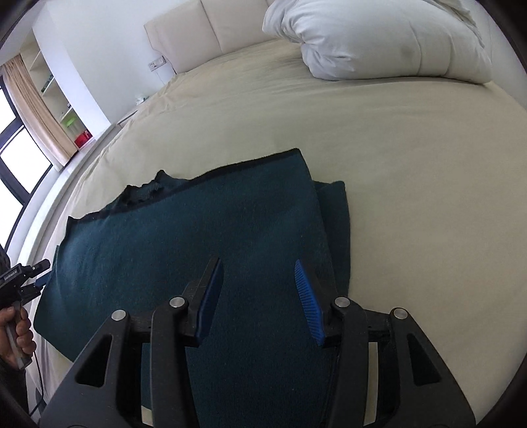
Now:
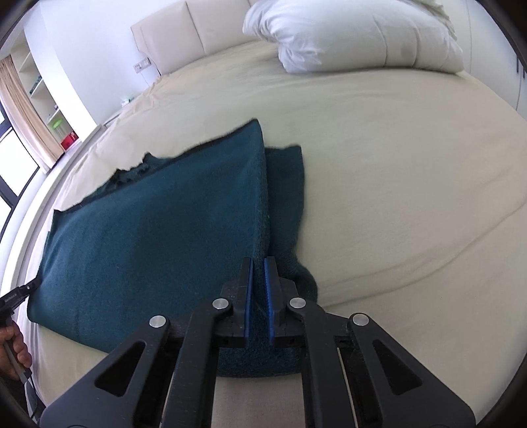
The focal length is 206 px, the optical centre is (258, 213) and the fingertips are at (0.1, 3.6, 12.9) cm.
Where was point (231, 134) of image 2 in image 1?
[264, 160]
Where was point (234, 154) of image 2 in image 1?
[270, 186]
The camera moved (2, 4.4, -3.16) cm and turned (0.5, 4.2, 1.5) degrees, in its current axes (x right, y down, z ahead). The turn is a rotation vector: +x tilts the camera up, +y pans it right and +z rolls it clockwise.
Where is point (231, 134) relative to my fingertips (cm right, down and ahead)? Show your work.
In image 1: (264, 160)
Lens distortion: too large to triangulate
Depth ≈ 25.5 cm
Right of the camera ≈ -3.7 cm
Down from the camera ≈ -10.3 cm
Offset = (right, down, depth) - fingertips = (-3.7, -10.3, 25.5) - (0.1, 3.6, 12.9) = (-3.8, -13.9, 12.6) cm
Would closing now pinch that exact spot? no
